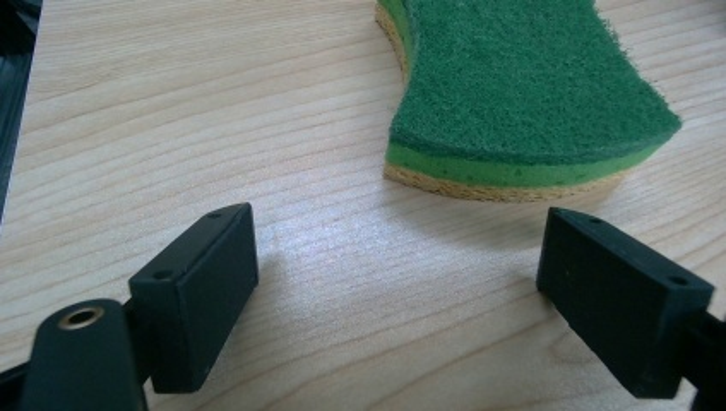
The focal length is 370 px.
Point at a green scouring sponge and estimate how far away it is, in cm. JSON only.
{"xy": [533, 115], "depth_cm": 9.7}
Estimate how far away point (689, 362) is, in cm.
6.0
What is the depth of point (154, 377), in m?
0.064
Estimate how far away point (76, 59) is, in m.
0.144
